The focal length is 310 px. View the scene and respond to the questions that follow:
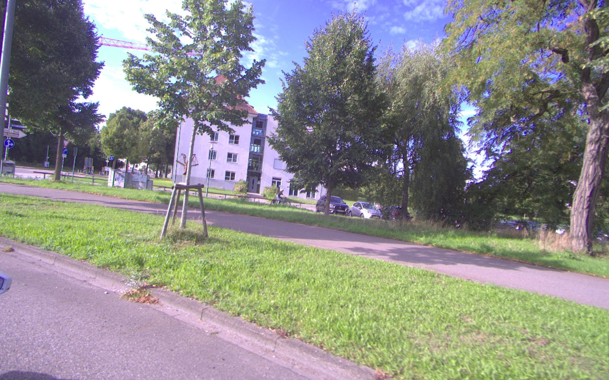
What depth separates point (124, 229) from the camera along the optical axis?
23.8 feet

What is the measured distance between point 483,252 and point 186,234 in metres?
8.86

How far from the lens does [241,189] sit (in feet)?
125

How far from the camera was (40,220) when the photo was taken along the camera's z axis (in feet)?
23.9

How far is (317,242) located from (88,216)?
6.48m

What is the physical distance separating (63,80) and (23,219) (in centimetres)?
540

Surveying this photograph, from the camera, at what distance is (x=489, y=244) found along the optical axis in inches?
411

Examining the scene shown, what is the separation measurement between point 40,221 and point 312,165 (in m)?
9.40

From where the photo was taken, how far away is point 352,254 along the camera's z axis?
26.8ft

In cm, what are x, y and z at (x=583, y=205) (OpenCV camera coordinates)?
(1003, 26, 1132)

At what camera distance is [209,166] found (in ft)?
154

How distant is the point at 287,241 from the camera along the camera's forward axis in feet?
27.8

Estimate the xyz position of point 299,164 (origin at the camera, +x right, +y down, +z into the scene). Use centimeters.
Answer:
(-29, -155, 1479)

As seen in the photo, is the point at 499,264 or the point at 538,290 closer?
the point at 538,290

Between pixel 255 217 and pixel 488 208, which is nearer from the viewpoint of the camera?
pixel 255 217

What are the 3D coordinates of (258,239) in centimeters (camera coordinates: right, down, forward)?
(-124, 104, 818)

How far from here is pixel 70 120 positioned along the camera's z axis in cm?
2078

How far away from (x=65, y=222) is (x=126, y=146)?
178 feet

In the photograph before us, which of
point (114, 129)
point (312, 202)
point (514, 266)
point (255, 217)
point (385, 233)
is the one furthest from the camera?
point (114, 129)

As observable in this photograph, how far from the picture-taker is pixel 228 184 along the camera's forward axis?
47.5m

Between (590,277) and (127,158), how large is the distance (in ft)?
207

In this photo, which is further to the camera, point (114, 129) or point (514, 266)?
point (114, 129)

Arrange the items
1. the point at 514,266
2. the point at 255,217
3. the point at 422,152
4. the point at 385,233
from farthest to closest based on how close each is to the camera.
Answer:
the point at 422,152 → the point at 255,217 → the point at 385,233 → the point at 514,266
